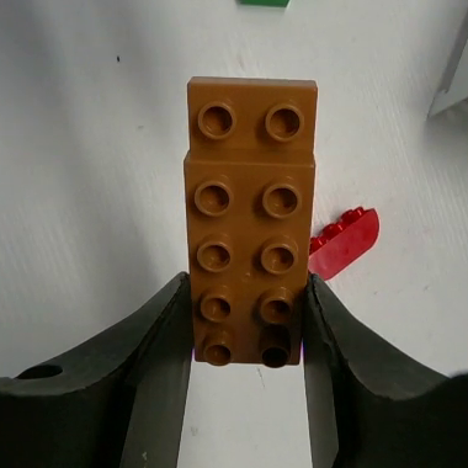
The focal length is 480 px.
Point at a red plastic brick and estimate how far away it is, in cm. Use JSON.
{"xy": [345, 239], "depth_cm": 29.1}
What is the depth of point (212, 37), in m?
0.31
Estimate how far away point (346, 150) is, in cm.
32.9
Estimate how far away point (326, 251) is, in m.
0.29
